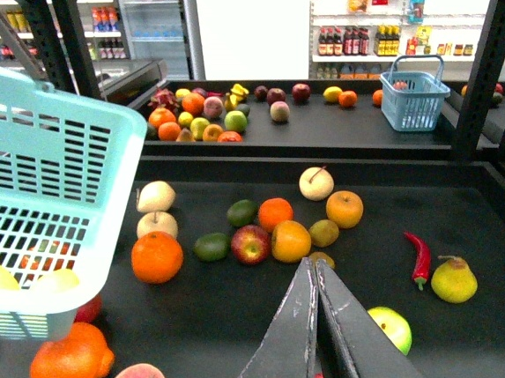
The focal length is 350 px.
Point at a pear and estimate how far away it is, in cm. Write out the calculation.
Location: (454, 279)
Endpoints: (454, 255), (454, 303)
Span in pixels = 303 - 255 = 48 px
Actual span ≈ 8.4 cm
Depth = focal length * actual span / span in pixels = 350 * 8.4 / 48 = 61.2 cm
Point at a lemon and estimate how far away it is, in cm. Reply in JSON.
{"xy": [54, 281], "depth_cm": 43.0}
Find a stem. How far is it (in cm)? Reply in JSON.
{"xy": [321, 169], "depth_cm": 93.2}
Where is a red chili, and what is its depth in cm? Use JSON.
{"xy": [420, 256], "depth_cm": 70.1}
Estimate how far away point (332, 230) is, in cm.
77.0
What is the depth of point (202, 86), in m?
1.900
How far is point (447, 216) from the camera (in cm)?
86.0
